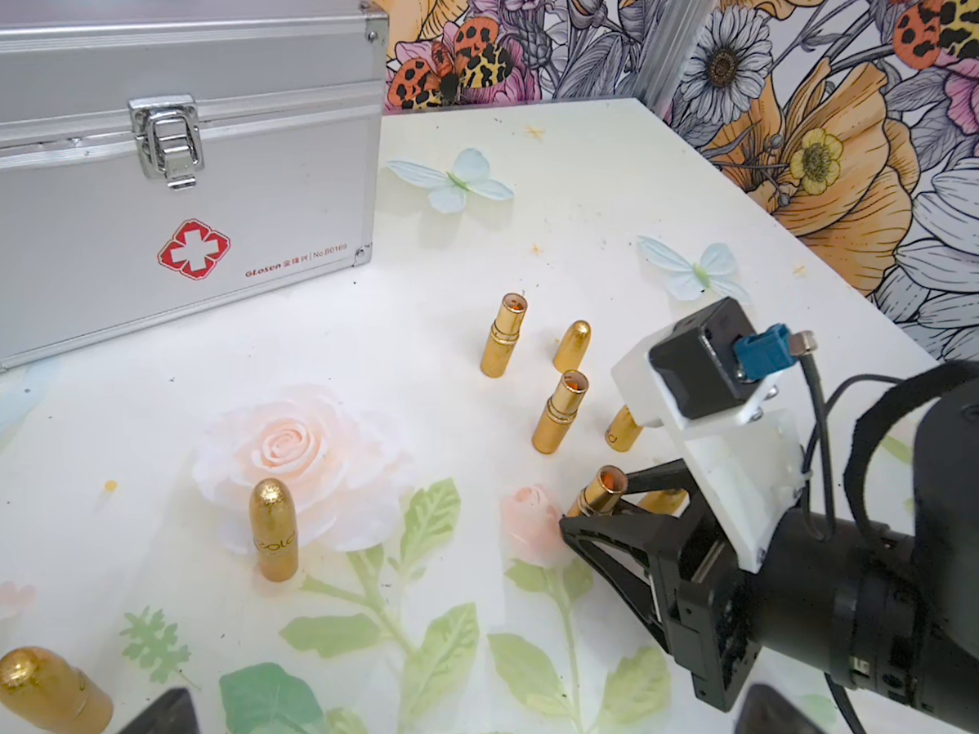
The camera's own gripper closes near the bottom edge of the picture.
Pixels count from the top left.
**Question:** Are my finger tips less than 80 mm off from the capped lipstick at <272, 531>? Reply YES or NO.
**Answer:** NO

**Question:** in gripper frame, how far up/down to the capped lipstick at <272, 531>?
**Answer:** down: 64 mm

